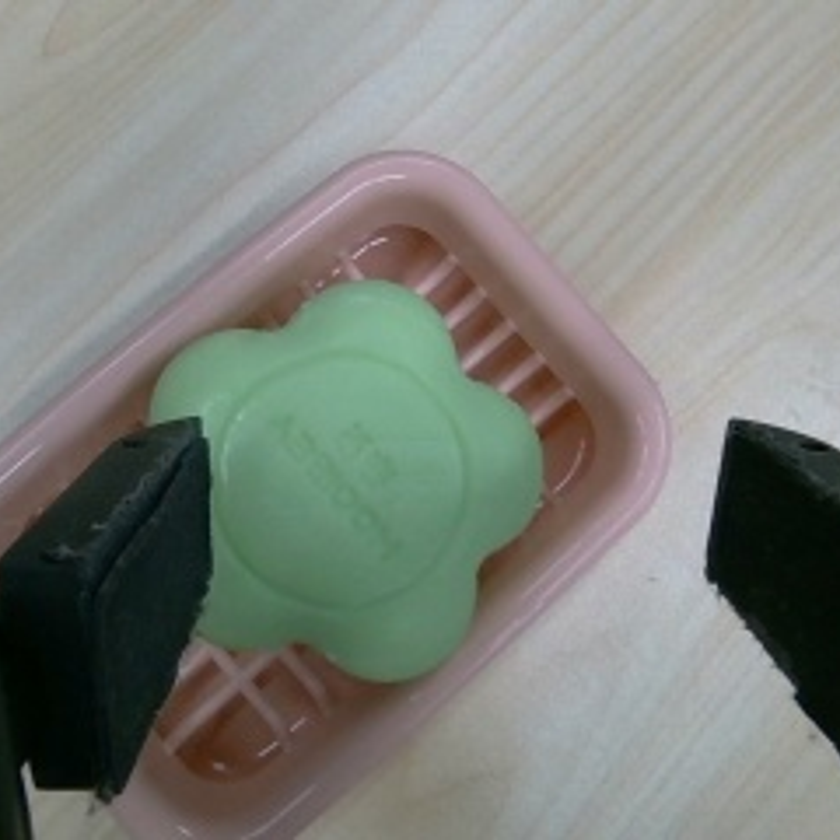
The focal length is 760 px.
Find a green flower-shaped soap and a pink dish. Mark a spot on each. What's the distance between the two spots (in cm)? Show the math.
Green flower-shaped soap: pixel (372, 449), depth ≈ 11.6 cm
Pink dish: pixel (274, 729), depth ≈ 14.9 cm
Difference in the image plane ≈ 6.0 cm
Depth difference = 14.9 − 11.6 = 3.3 cm
Total distance = √(difference in the image plane² + depth difference²) = √(6.0² + 3.3²) = 6.8 cm
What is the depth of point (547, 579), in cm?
13.6
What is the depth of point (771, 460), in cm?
8.7
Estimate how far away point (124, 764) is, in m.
0.07
